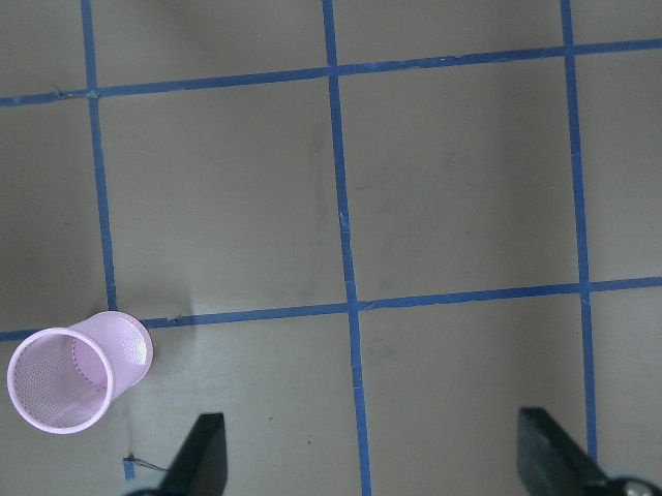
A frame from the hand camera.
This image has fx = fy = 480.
(1) Please report the distance between the lens and the surface at 278,473.
A: 31.6 cm B: 19.9 cm C: 50.4 cm D: 12.5 cm
Solution: C
(2) Less than 99 cm from the camera: is that where the surface at 303,28 is?
A: Yes B: No
Solution: A
(3) How far does the surface at 635,369 lie from the point of view of this shot?
A: 23.4 cm B: 11.1 cm C: 49.5 cm D: 104.5 cm
Solution: C
(4) What's the range from the camera to the surface at 489,97?
A: 78.6 cm B: 48.1 cm
Solution: B
(5) What is the Euclidean distance between the surface at 635,369 and the surface at 11,251?
A: 166.7 cm B: 104.5 cm C: 65.5 cm
Solution: C
(6) what depth is the surface at 312,90 at
A: 22.8 cm B: 48.2 cm C: 10.8 cm D: 5.1 cm
Solution: B
